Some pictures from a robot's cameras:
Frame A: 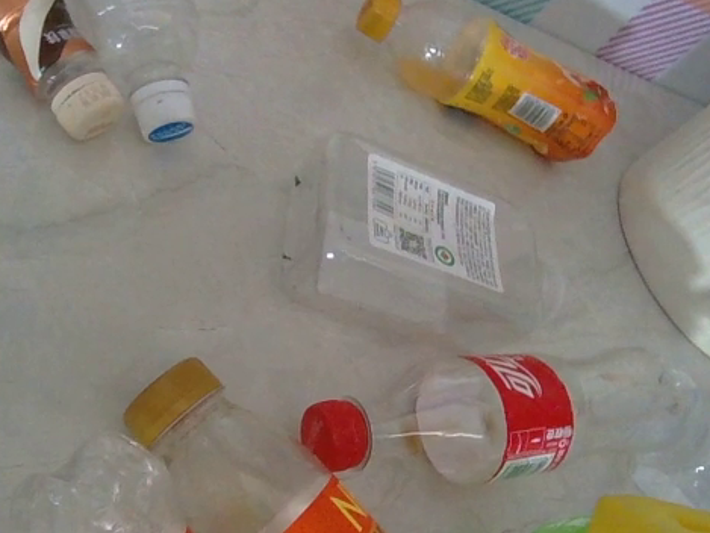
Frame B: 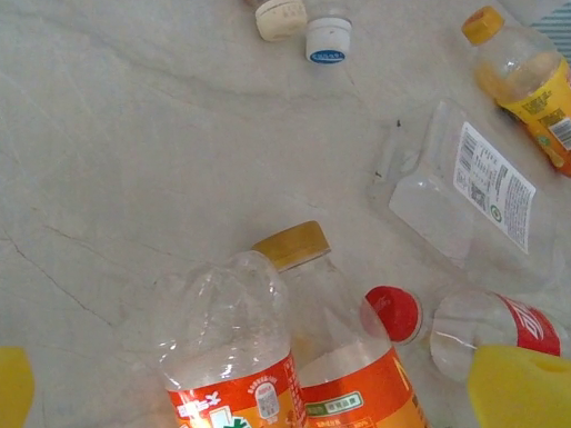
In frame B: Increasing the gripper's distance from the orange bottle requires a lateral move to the left.
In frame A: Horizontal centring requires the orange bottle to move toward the left.
